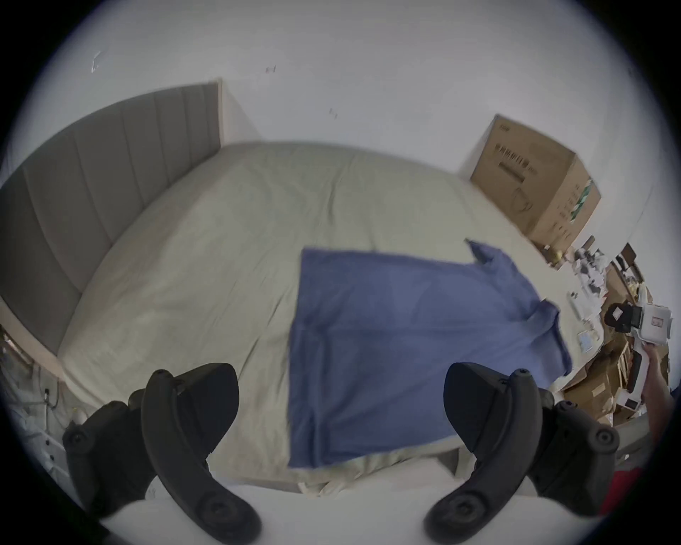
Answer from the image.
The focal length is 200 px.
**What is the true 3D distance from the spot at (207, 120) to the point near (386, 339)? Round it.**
108 centimetres

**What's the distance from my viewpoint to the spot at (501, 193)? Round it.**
82 centimetres

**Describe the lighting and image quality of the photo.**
Dim, slightly soft, with fisheye distortion and dark corners.

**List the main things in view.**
A bed with a grey headboard and pale sheet, a blue garment or cloth, cardboard boxes, assorted clutter, part of a person's arm, a white wall and two black grippers are in view.

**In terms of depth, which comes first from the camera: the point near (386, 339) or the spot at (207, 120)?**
The point near (386, 339)

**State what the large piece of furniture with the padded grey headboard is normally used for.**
It is normally used for sleeping or resting on.

